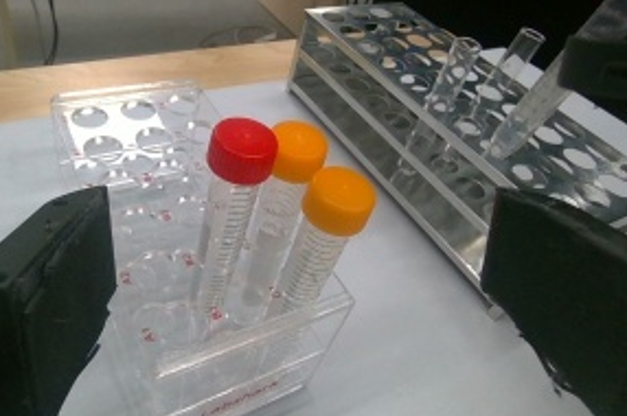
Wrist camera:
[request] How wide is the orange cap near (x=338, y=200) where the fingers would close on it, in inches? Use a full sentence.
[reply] The real-world width of the orange cap near (x=338, y=200) is close to 0.8 inches.
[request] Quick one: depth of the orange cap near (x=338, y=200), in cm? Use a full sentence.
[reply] In camera coordinates, the orange cap near (x=338, y=200) has a depth of 14.0 centimetres.
